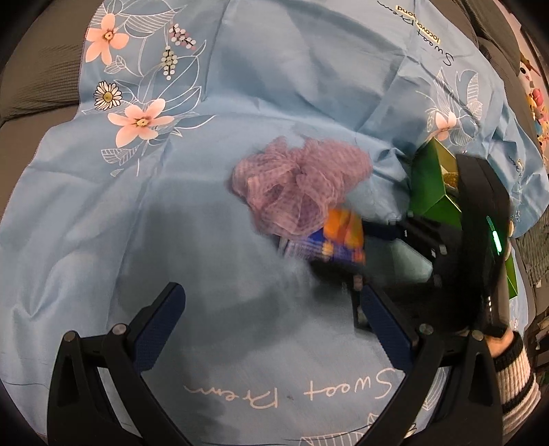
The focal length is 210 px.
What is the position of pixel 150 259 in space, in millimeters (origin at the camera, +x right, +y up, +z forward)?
(-98, -28, 144)

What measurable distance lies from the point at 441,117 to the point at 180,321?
435mm

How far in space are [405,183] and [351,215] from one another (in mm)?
161

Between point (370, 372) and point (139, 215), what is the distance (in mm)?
246

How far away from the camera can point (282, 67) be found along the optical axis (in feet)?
0.773

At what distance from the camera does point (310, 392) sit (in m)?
0.119

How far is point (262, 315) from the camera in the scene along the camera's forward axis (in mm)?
145

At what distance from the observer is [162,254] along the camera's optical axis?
14.9cm

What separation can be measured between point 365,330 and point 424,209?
0.161m

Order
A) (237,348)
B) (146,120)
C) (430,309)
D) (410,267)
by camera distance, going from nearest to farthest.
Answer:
(430,309)
(237,348)
(410,267)
(146,120)

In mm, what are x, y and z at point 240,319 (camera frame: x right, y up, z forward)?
(-25, -69, 140)

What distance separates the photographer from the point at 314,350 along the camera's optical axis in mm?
139

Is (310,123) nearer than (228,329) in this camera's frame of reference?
No

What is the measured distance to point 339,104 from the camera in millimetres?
274

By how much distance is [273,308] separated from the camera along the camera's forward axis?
149 millimetres

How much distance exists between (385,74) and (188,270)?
347 mm

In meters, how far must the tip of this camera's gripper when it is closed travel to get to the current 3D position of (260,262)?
0.038

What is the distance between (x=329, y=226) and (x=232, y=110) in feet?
0.746

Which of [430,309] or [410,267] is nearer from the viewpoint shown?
[430,309]

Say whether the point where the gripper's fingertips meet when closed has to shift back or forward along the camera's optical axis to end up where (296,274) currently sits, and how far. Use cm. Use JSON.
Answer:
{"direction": "forward", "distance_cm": 3.8}

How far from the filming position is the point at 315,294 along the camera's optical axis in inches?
6.43

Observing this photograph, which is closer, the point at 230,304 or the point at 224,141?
the point at 230,304

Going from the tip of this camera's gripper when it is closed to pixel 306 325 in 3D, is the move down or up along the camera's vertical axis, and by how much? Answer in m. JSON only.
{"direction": "down", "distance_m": 0.044}

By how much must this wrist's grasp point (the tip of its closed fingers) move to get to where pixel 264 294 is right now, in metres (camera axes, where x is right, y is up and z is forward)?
(-0.008, -0.018, 0.023)

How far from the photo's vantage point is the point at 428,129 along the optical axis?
25.3cm

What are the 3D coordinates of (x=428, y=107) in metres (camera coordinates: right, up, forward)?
(0.244, 0.185, 0.230)

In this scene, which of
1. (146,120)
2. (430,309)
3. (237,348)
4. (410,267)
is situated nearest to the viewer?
(430,309)
